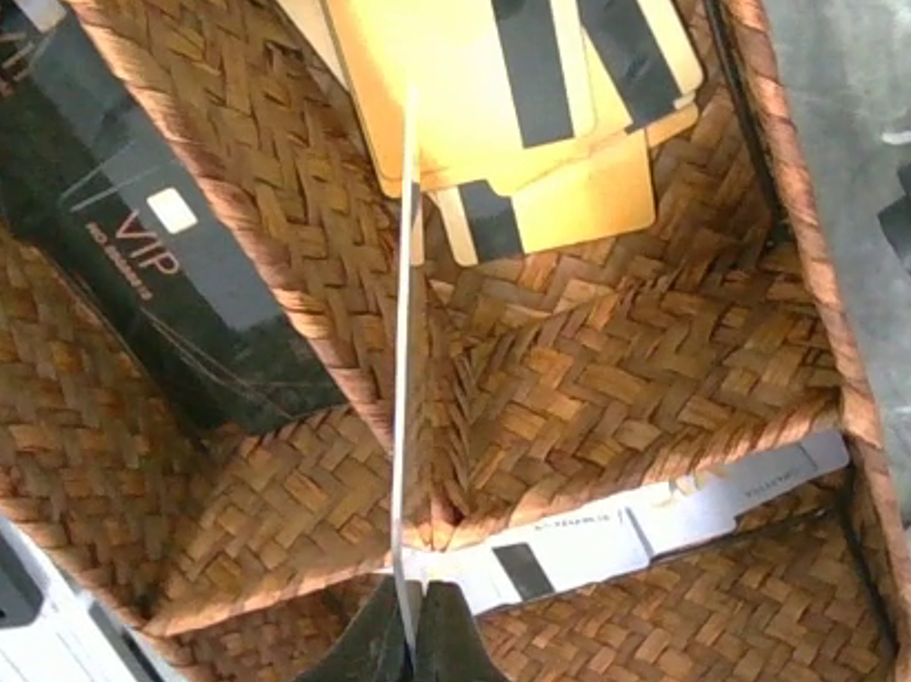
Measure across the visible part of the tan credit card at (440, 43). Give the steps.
Physical span: about 5.4 cm
Endpoints: (344, 74), (573, 2)
Apparent span = sqrt((573 - 344)^2 + (74 - 2)^2) = 240 px
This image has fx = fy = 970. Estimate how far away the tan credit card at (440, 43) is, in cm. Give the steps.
Depth = focal length * physical span / apparent span = 970 * 5.4 / 240 = 21.8 cm
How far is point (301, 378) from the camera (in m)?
0.283
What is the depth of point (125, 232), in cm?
25.2
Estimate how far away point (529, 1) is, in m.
0.212
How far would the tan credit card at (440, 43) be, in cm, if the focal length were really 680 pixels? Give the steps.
Depth = focal length * physical span / apparent span = 680 * 5.4 / 240 = 15.3 cm
